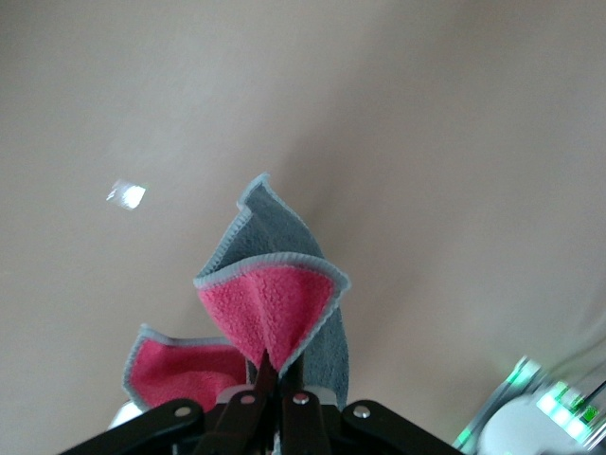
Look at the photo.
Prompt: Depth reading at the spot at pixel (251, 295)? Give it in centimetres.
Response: 15.0

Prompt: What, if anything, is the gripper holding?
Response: The gripper is holding a pink and blue-grey cloth.

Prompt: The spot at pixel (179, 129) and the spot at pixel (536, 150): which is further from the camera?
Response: spot at pixel (536, 150)

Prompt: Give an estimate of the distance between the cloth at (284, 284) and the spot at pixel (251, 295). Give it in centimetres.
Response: 1.5

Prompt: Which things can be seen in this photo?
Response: A pink and blue-grey cloth, a black gripper, a small shiny white patch, and a rounded white object with green glowing parts beside it are in view on or against a plain beige surface.

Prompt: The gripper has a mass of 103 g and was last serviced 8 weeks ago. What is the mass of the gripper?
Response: 103 g

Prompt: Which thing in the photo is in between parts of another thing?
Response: The pink and blue-grey cloth is in between the fingers of the black gripper.

